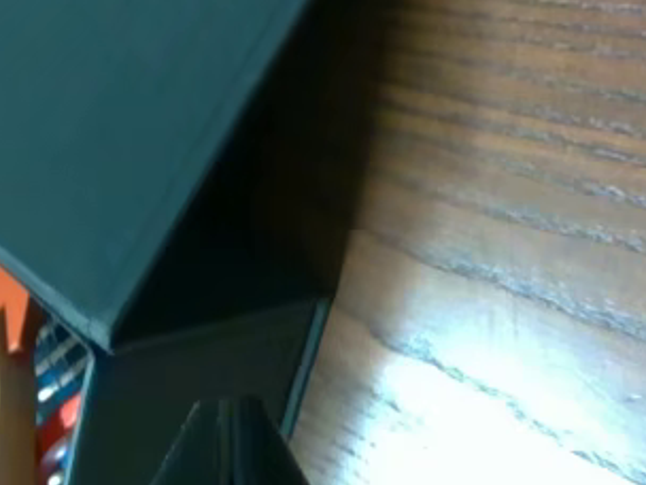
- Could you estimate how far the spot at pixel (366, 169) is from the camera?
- 19.1 cm.
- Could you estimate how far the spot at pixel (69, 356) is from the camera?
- 22.6 cm.
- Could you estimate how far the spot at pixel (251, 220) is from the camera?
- 21.7 cm.
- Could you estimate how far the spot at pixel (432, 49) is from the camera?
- 17.6 cm.
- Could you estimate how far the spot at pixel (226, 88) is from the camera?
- 14.2 cm.
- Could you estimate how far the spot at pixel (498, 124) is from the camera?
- 16.9 cm.
